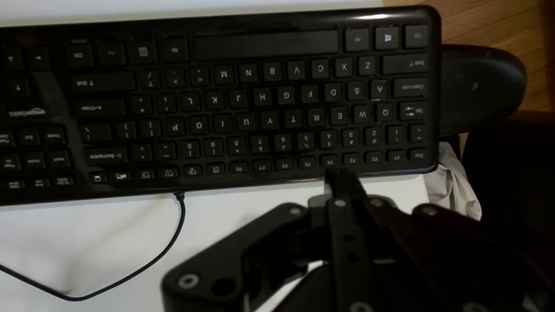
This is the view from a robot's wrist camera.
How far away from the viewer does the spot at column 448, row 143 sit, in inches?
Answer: 22.0
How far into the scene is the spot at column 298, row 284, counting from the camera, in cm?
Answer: 8.8
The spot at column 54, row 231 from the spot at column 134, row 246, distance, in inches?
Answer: 2.9
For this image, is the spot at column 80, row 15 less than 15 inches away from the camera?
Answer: Yes.
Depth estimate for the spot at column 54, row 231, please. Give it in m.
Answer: 0.298
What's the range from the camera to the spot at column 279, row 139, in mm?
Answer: 262
